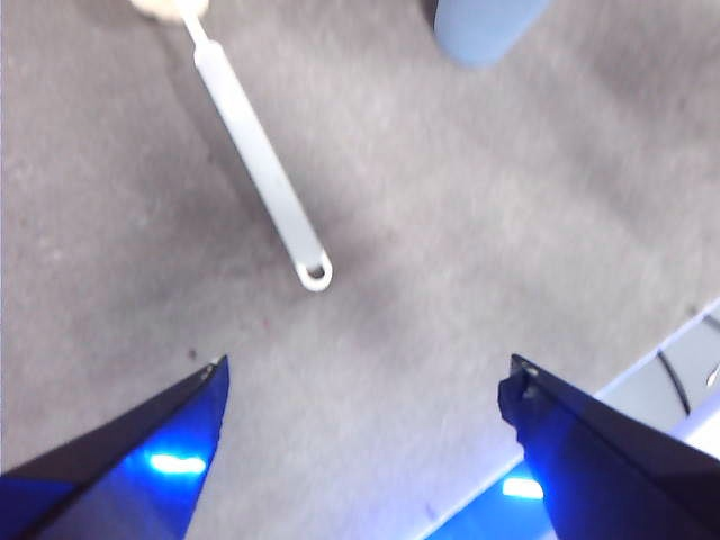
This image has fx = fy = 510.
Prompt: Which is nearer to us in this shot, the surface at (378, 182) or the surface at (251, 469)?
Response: surface at (251, 469)

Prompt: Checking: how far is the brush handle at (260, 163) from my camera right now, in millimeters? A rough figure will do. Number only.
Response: 319

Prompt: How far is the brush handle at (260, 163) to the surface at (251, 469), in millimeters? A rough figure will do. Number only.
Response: 179

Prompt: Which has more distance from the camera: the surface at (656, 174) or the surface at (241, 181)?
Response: surface at (656, 174)

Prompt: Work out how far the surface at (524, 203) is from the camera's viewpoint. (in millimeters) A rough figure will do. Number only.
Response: 345

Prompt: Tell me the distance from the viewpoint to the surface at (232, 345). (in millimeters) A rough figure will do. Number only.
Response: 290

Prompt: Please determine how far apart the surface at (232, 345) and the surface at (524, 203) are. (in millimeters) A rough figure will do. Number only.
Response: 210

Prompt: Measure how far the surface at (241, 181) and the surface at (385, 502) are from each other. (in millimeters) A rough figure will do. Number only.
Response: 206

